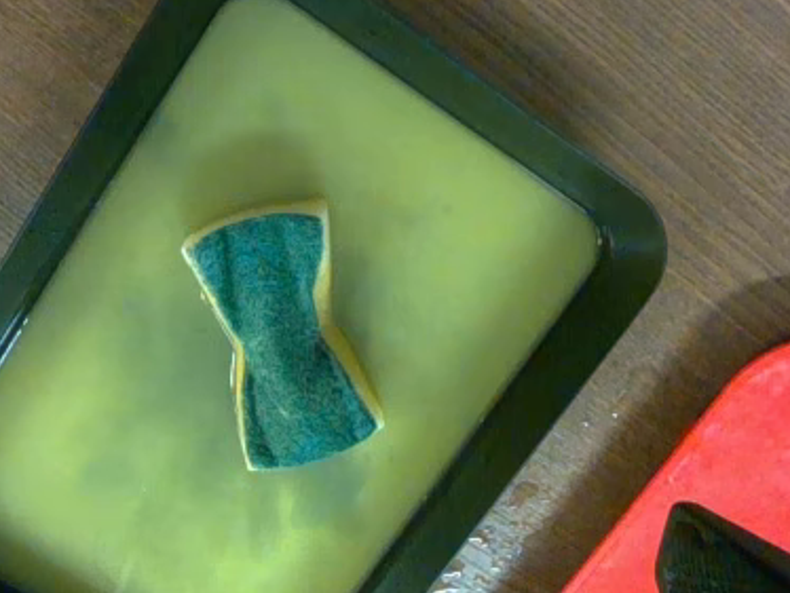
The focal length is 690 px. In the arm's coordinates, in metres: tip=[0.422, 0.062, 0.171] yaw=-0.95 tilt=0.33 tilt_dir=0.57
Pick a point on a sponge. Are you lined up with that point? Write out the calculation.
Sponge: pixel (309, 410)
Spot straight below the gripper: (318, 346)
Gap right in the image ≈ -0.003 m
Gap up in the image ≈ -0.023 m
Image right, in the arm's axes = (cos(yaw), sin(yaw)) = (cos(-0.95), sin(-0.95)) = (0.582, -0.813)
Image up, in the arm's axes = (-sin(yaw), cos(yaw)) = (0.813, 0.582)
Move = gap right * image right + gap up * image up = -0.003 * (0.582, -0.813) + (-0.023) * (0.813, 0.582) = (-0.020, -0.011) m
New position = tip + move = (0.422, 0.062) + (-0.020, -0.011) = (0.402, 0.051) m
Length of the move = sqrt((-0.020)^2 + (-0.011)^2) = 0.023 m
Lined up (within 0.02 m)? 0.023 >= 0.02, so no
